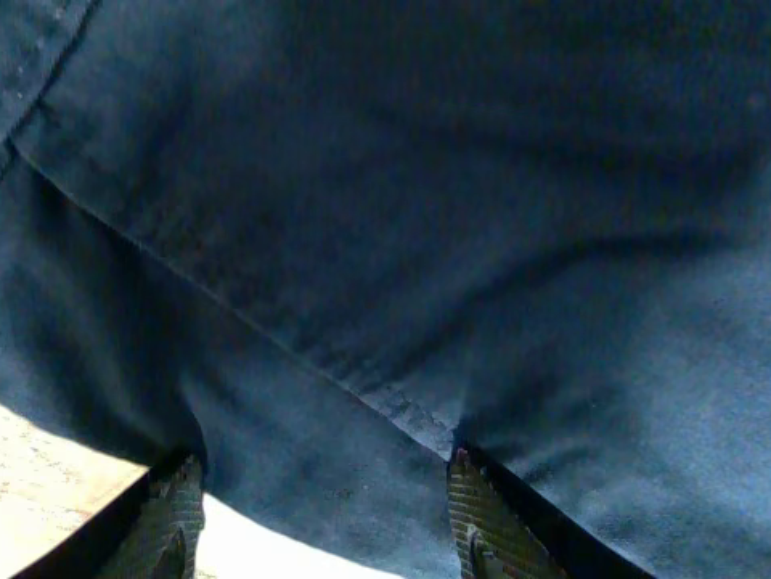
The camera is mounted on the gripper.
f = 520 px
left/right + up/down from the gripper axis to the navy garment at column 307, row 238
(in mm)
2 left and 44 up
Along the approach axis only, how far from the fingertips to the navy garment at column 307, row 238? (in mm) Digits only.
6
